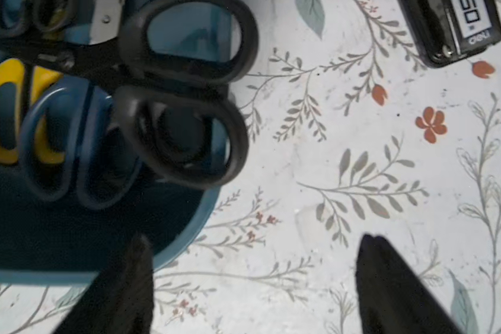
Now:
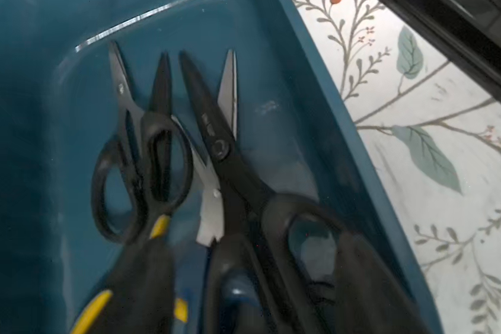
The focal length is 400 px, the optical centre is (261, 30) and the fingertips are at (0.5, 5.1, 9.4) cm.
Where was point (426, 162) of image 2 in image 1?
[305, 5]
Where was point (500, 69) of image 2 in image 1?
out of view
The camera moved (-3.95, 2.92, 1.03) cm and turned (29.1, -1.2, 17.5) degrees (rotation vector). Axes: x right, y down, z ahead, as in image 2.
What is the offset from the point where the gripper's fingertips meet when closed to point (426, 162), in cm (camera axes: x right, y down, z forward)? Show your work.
Match in image 1: (305, 5)
Lens distortion: small
With the camera's turn undone = (305, 5) rotated by (-29.1, 1.2, -17.5) degrees = (341, 202)
Disparity in x = 341 - 426 = -85 px
Pixels from centre = 341 - 261 = 80 px
Depth = (focal length * move right - pixels from centre * move ahead) / disparity = (400 * (-3.95) - 80 * 1.03) / (-85) = (-1580 - 82.4) / (-85) = -1662.4 / (-85) = 19.6 cm
Right of the camera: about 8.1 cm
Down from the camera: about 6.0 cm
From the fingertips = (right, down, depth) - fingertips = (8.1, 6.0, 19.6) - (0.5, 5.1, 9.4) = (7.6, 0.9, 10.2) cm
Between the fingers? no
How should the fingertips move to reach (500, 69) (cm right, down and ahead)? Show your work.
Match in image 1: out of view, so can't triangulate
Depth: about 20.3 cm
Right of the camera = (x - centre x) * depth / focal length = (500 - 261) * 20.3 / 400 = 12.1 cm
Down from the camera = (y - centre y) * depth / focal length = (69 - 30) * 20.3 / 400 = 2.0 cm
From the fingertips = (right, down, depth) - fingertips = (12.1, 2.0, 20.3) - (0.5, 5.1, 9.4) = (11.6, -3.1, 10.9) cm
Between the fingers? no
